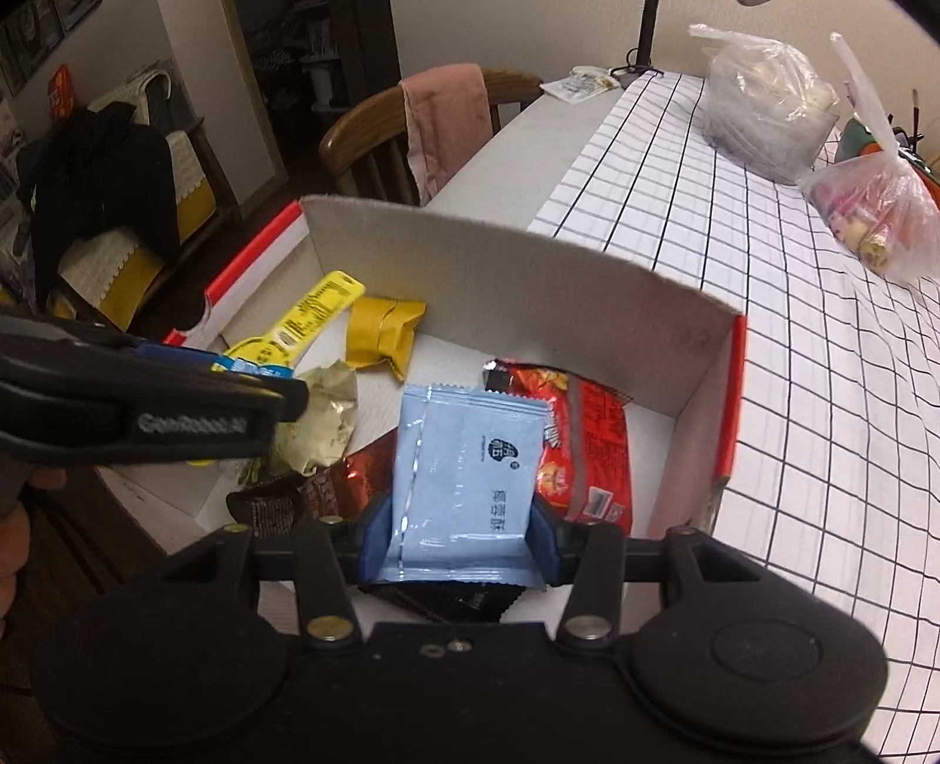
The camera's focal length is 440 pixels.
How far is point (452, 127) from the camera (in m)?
0.644
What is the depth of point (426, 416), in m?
0.148
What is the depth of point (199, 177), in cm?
132.8
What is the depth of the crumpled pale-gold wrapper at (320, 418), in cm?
25.1
